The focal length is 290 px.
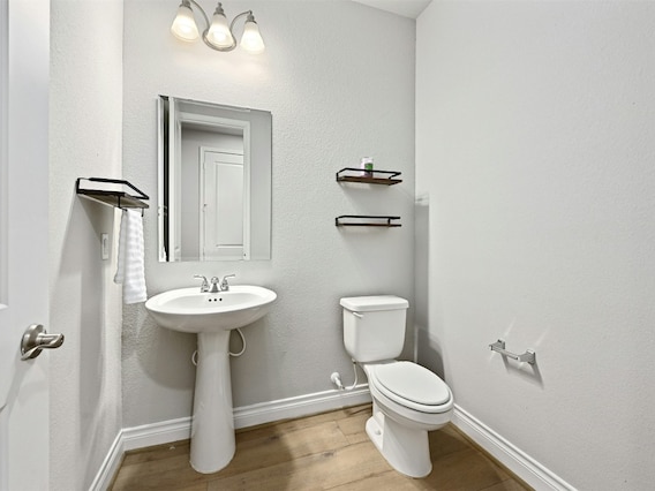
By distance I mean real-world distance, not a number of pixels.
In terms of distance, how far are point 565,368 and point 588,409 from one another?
0.15 meters

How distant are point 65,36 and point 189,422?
1806 millimetres

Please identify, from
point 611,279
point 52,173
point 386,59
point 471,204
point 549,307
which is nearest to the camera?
point 52,173

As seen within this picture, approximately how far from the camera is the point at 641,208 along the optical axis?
99 centimetres

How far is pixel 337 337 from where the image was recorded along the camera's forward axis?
192 cm

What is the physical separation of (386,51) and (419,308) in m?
1.79

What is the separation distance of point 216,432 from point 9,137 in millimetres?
1439

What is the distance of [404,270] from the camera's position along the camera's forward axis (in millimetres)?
2087

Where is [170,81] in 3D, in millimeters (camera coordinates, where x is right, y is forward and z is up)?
(-851, 1576, 887)

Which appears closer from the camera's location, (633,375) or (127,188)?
(633,375)

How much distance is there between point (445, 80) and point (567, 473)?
6.75ft

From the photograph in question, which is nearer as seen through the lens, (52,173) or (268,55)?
(52,173)

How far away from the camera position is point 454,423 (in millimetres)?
1763

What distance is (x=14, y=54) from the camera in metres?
0.51

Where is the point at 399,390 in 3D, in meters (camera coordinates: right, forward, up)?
(0.34, 1.39, -0.68)

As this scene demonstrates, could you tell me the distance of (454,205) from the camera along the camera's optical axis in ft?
5.82

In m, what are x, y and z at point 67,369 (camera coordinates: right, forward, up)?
(-0.88, 0.98, -0.42)

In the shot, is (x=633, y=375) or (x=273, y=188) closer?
(x=633, y=375)

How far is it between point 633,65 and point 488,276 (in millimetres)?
969

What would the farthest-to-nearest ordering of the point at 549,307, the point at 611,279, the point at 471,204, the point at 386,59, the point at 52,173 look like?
the point at 386,59 > the point at 471,204 > the point at 549,307 > the point at 611,279 > the point at 52,173

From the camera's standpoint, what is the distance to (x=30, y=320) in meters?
0.57

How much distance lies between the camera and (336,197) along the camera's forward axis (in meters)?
1.90

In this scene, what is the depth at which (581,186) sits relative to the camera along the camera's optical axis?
115 centimetres
